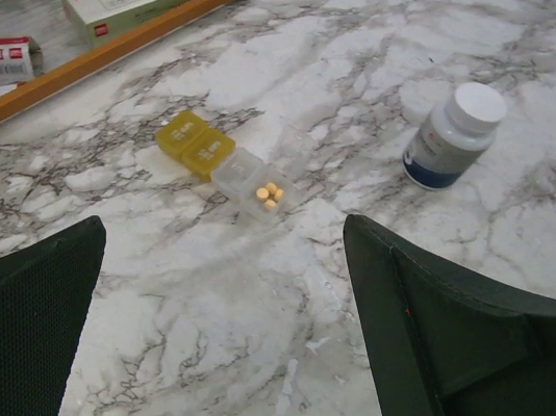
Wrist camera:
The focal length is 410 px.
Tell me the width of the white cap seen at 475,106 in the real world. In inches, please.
Looks like 1.5 inches.
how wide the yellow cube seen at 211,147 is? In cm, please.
About 2.8 centimeters, judging by the image.
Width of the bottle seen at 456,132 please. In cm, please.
Approximately 4.8 centimeters.
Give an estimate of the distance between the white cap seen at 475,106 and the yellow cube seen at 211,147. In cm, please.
It comes to 19.7 centimeters.
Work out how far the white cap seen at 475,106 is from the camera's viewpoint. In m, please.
0.289 meters, roughly.
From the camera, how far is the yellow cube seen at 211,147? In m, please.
0.330 meters or so.
